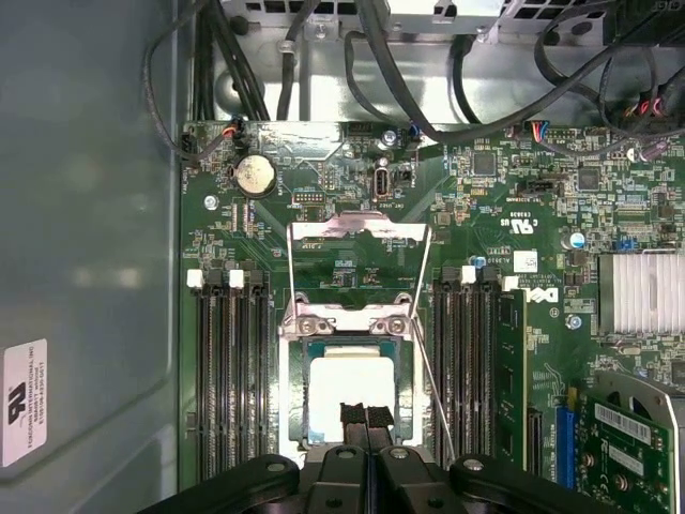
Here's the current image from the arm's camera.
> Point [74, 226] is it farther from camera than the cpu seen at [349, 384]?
No
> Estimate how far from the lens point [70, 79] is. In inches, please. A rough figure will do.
5
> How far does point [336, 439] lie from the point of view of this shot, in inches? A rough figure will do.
9
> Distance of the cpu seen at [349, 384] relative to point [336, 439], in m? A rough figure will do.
0.03
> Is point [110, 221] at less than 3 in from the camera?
No
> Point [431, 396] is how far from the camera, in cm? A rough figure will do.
23
